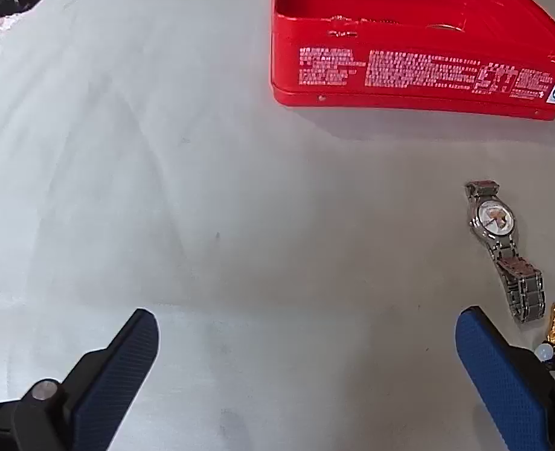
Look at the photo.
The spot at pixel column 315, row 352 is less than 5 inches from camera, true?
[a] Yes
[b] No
b

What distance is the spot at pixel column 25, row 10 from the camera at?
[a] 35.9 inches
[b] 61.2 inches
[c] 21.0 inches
b

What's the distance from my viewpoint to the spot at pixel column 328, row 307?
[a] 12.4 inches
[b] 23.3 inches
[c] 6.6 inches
c

